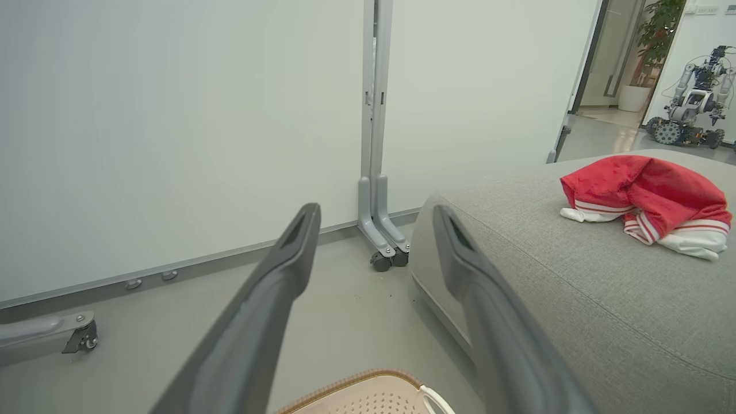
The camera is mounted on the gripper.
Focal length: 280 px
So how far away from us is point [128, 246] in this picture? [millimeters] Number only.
673
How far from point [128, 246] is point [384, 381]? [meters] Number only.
0.688
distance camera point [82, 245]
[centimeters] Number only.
62.3
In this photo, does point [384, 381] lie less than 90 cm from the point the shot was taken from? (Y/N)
Y
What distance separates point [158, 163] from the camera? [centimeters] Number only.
63.7
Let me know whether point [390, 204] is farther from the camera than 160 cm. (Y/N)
N
